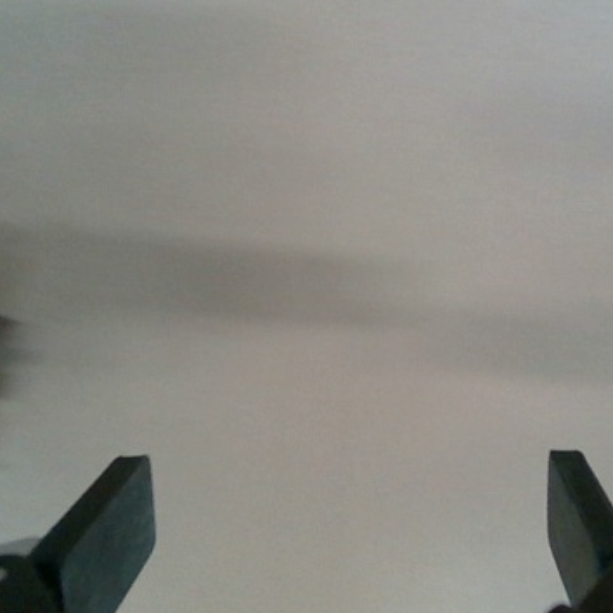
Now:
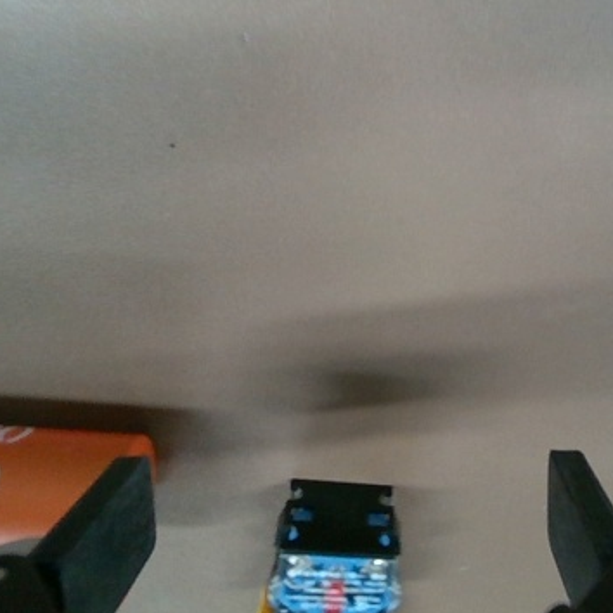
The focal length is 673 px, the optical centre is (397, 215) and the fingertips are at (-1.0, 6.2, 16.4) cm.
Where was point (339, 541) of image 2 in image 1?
out of view
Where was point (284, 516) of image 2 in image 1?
out of view
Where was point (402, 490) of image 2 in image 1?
out of view
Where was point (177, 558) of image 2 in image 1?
out of view
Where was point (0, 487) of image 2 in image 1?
out of view
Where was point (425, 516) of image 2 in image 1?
[8, 342]
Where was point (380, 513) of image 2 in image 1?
out of view
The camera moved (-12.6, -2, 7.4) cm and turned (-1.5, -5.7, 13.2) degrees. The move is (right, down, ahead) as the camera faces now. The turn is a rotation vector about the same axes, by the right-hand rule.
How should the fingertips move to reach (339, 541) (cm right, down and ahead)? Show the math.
In image 1: out of view, so can't triangulate
Depth ≈ 18.9 cm
Right of the camera = (x - centre x) * depth / focal length = (339 - 397) * 18.9 / 673 = -1.6 cm
Down from the camera = (y - centre y) * depth / focal length = (541 - 215) * 18.9 / 673 = 9.2 cm
Offset = (right, down, depth) - fingertips = (-1.6, 9.2, 18.9) - (-1.0, 6.2, 16.4) = (-0.6, 3.0, 2.5) cm
Is that point where the fingertips would close? no
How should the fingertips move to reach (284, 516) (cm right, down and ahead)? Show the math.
In image 1: out of view, so can't triangulate
Depth ≈ 19.4 cm
Right of the camera = (x - centre x) * depth / focal length = (284 - 397) * 19.4 / 673 = -3.3 cm
Down from the camera = (y - centre y) * depth / focal length = (516 - 215) * 19.4 / 673 = 8.7 cm
Offset = (right, down, depth) - fingertips = (-3.3, 8.7, 19.4) - (-1.0, 6.2, 16.4) = (-2.3, 2.5, 3.0) cm
Is that point where the fingertips would close? no
